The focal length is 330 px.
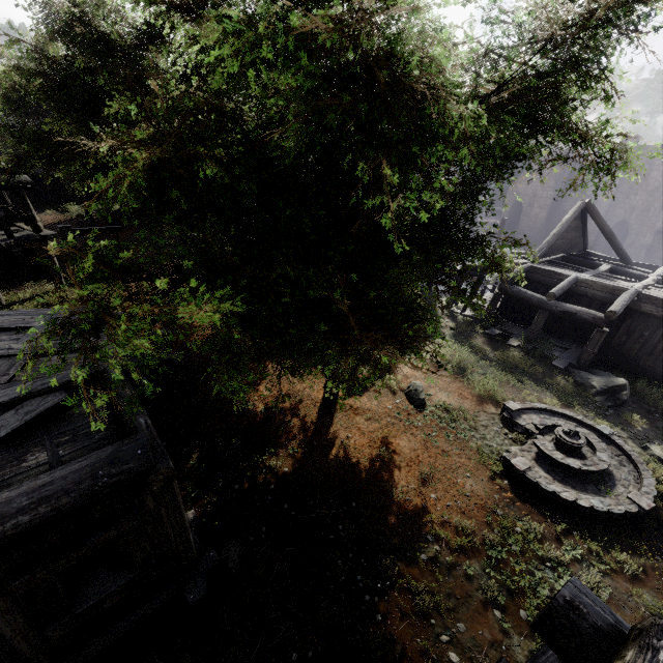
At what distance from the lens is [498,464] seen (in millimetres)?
9570

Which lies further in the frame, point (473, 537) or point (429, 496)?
point (429, 496)

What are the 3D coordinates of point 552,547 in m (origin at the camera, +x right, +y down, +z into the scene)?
(5.00, 4.88, 7.50)

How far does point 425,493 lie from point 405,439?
186 centimetres

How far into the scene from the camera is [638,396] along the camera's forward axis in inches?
525

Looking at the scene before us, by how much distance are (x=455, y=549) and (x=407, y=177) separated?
25.2 ft

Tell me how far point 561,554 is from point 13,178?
22.9 metres

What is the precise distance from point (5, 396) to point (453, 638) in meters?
8.46

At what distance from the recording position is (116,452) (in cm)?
434

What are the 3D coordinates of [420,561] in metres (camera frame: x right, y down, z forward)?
(1.86, 4.84, 6.96)

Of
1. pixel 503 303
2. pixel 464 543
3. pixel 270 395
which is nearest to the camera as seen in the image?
pixel 464 543

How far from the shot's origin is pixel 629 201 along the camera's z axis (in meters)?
35.8

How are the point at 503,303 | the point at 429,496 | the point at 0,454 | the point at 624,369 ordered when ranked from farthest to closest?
the point at 503,303
the point at 624,369
the point at 429,496
the point at 0,454

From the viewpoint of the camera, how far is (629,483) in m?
8.95

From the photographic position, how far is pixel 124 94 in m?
10.5

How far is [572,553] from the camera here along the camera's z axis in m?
7.50

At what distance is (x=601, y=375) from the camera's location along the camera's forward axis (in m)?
13.8

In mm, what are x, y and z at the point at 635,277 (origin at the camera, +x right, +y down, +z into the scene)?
(16280, -2912, 17750)

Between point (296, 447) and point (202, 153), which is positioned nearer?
point (202, 153)

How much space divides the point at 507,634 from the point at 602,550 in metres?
3.46

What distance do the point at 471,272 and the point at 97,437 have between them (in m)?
18.2

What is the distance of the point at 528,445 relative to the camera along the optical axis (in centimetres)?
998

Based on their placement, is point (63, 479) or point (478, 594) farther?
point (478, 594)
